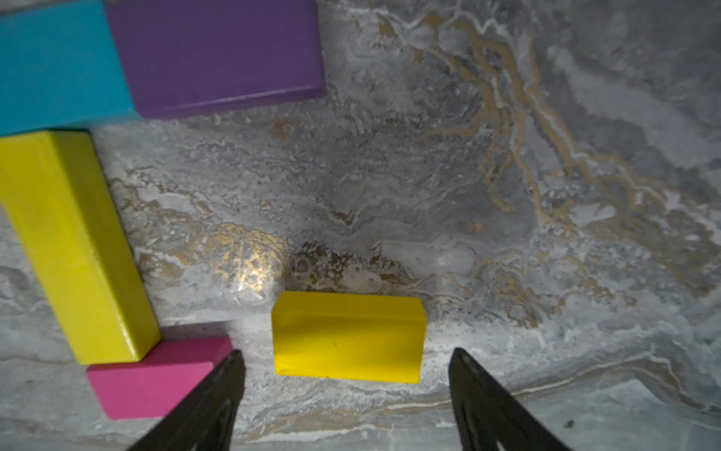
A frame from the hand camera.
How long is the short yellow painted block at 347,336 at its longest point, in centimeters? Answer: 6.1
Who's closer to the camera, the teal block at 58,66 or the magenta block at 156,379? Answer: teal block
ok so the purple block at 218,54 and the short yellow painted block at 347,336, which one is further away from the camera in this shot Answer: short yellow painted block
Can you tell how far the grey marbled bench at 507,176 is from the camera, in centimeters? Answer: 9.7
